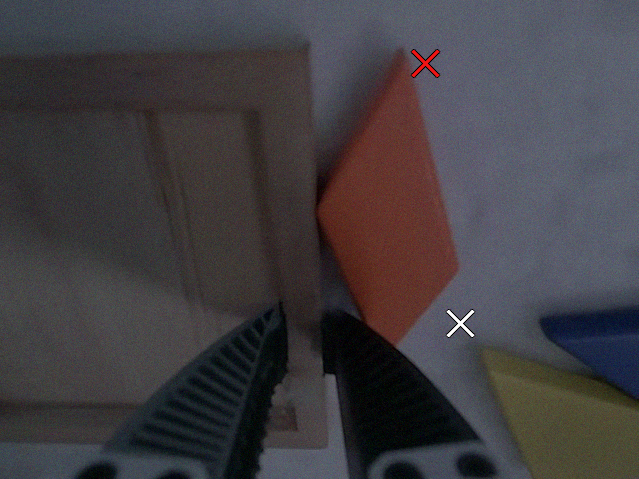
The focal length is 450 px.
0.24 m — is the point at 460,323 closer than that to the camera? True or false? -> True
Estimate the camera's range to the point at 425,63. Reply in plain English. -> Roughly 0.078 m.
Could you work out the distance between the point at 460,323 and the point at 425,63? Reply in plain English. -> Approximately 0.064 m.
